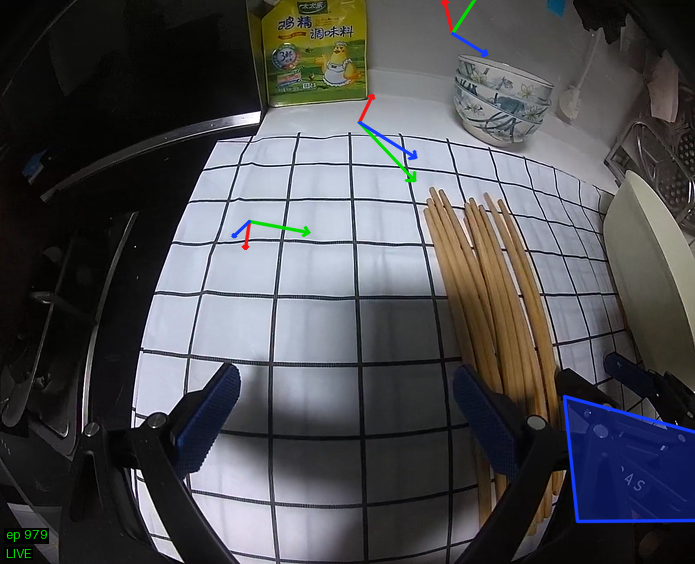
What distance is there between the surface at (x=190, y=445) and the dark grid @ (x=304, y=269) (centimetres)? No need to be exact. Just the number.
12
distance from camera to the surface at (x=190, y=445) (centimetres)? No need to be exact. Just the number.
6
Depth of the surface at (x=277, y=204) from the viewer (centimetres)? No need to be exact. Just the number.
18
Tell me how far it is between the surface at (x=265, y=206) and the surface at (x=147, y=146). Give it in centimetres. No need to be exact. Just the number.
25
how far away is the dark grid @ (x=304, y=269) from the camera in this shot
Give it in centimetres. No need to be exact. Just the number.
16
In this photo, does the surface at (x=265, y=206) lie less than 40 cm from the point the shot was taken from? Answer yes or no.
Yes.
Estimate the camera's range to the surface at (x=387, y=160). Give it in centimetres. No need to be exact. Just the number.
20
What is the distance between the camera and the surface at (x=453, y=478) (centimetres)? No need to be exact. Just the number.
11
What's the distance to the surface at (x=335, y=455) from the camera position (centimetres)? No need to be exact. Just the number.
11
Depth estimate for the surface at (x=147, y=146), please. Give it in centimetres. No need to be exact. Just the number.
24
